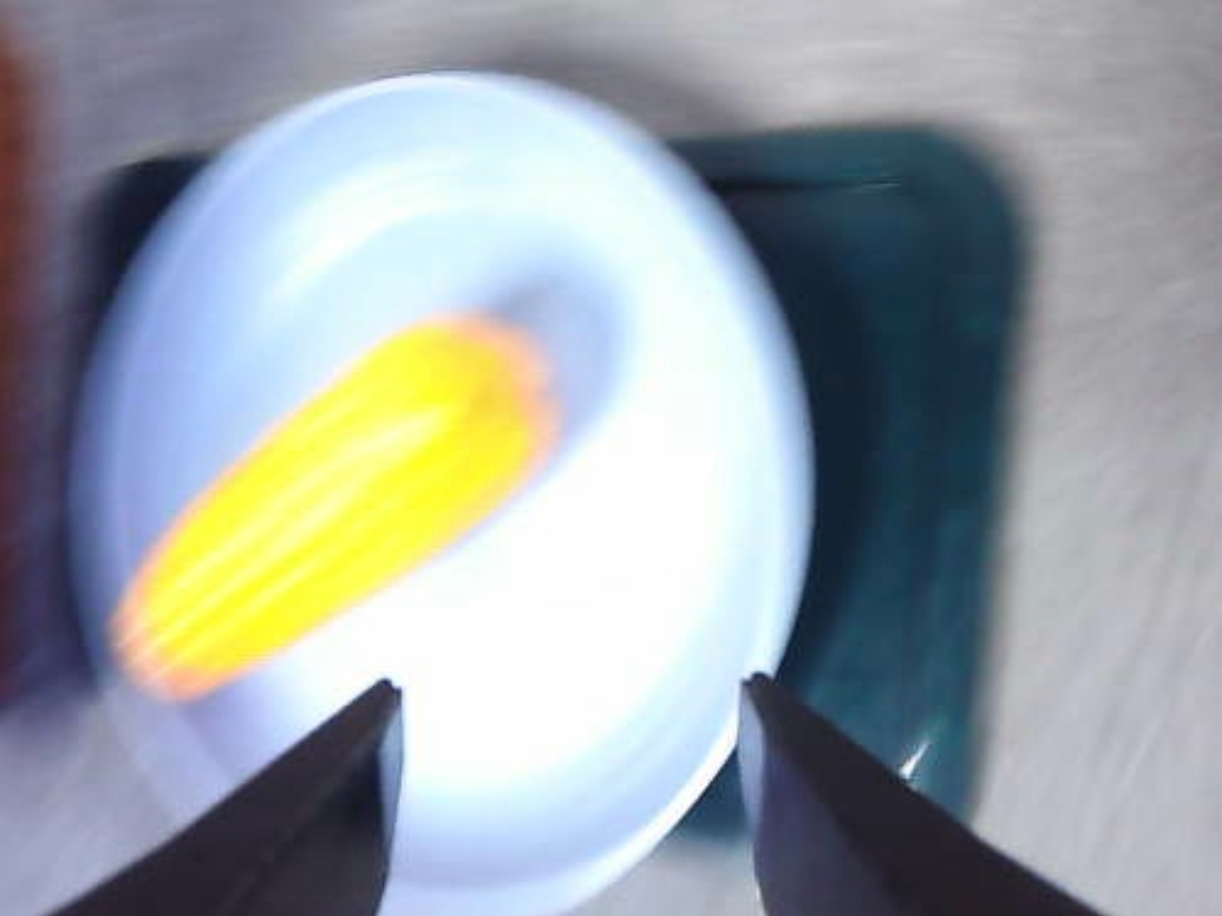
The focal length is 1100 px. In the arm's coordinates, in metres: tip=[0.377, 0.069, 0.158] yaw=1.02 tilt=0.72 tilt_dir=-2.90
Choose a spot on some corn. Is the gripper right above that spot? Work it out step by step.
Corn: pixel (336, 503)
Where the gripper would land: (886, 650)
Error right in the image ≈ -0.105 m
Error up in the image ≈ 0.029 m
Image right, in the arm's axes = (cos(yaw), sin(yaw)) = (cos(1.02), sin(1.02)) = (0.523, 0.852)
Image up, in the arm's axes = (-sin(yaw), cos(yaw)) = (-0.852, 0.523)
Move = error right × image right + error up × image up = -0.105 × (0.523, 0.852) + 0.029 × (-0.852, 0.523) = (-0.080, -0.074) m
New position = tip + move = (0.377, 0.069) + (-0.080, -0.074) = (0.297, -0.005) m
Distance to move = √((-0.080)² + (-0.074)²) = 0.109 m
Lined up (within 0.02 m)? 0.109 ≥ 0.02, so no
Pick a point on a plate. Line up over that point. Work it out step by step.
Plate: pixel (696, 451)
Where the gripper would land: (886, 650)
Error right in the image ≈ -0.038 m
Error up in the image ≈ 0.042 m
Image right, in the arm's axes = (cos(yaw), sin(yaw)) = (cos(1.02), sin(1.02)) = (0.523, 0.852)
Image up, in the arm's axes = (-sin(yaw), cos(yaw)) = (-0.852, 0.523)
Move = error right × image right + error up × image up = -0.038 × (0.523, 0.852) + 0.042 × (-0.852, 0.523) = (-0.056, -0.010) m
New position = tip + move = (0.377, 0.069) + (-0.056, -0.010) = (0.321, 0.059) m
Distance to move = √((-0.056)² + (-0.010)²) = 0.057 m
Lined up before moving (within 0.02 m)? 0.057 ≥ 0.02, so no
